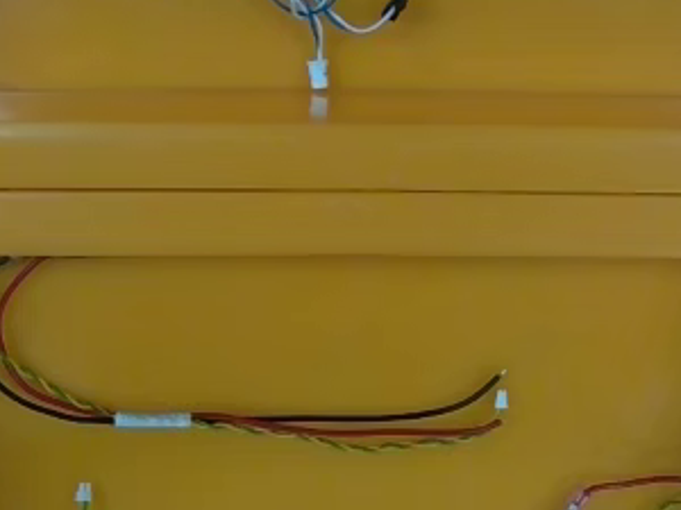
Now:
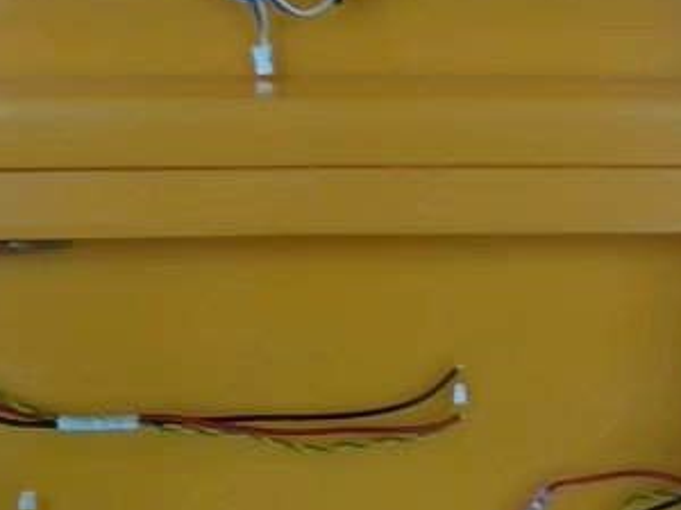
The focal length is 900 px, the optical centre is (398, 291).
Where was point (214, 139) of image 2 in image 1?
[278, 163]
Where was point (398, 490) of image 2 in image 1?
[439, 490]
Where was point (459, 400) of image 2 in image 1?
[501, 405]
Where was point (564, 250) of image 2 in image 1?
[606, 262]
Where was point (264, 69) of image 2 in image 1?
[319, 82]
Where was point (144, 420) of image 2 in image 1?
[196, 418]
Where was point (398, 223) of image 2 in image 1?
[452, 245]
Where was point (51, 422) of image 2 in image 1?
[107, 419]
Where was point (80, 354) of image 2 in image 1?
[136, 354]
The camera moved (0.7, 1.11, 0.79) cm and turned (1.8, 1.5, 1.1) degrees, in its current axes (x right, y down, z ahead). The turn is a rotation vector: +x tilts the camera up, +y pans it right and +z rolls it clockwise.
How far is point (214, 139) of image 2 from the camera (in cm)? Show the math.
Match in image 1: (278, 163)
Lens distortion: small
Without the rotation = (278, 163) rotated by (-1.8, -1.5, -1.1) degrees = (252, 194)
Disparity in y = 194 - 139 = 55 px
Pixels from centre = 194 - 291 = -97 px
Depth = (focal length * move down - pixels from centre * move ahead) / disparity = (900 * 1.11 - (-97) * 0.79) / 55 = (999 - (-76.63)) / 55 = 1075.63 / 55 = 19.6 cm
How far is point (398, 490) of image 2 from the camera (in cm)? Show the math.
Match in image 1: (439, 490)
Lens distortion: small
Without the rotation = (439, 490) rotated by (-1.8, -1.5, -1.1) degrees = (420, 519)
Disparity in y = 519 - 490 = 29 px
Pixels from centre = 519 - 291 = 228 px
Depth = (focal length * move down - pixels from centre * move ahead) / disparity = (900 * 1.11 - 228 * 0.79) / 29 = (999 - 180.12) / 29 = 818.88 / 29 = 28.2 cm
